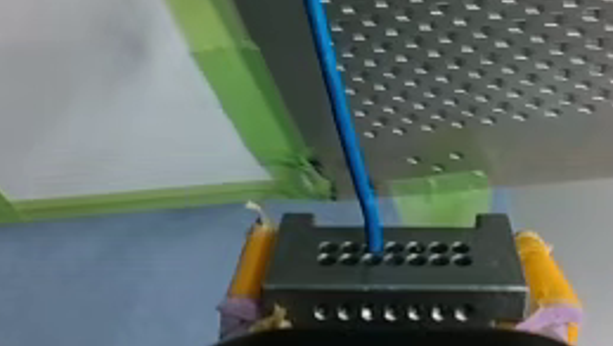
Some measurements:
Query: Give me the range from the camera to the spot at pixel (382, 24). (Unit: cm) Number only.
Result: 40.4
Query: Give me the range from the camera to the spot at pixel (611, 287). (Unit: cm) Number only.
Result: 71.8
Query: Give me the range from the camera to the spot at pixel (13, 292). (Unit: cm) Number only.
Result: 74.6
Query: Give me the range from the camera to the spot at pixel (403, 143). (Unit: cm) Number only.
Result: 47.7
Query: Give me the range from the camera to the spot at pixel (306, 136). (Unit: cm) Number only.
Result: 49.1
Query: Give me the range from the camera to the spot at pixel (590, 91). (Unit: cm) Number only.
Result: 41.0
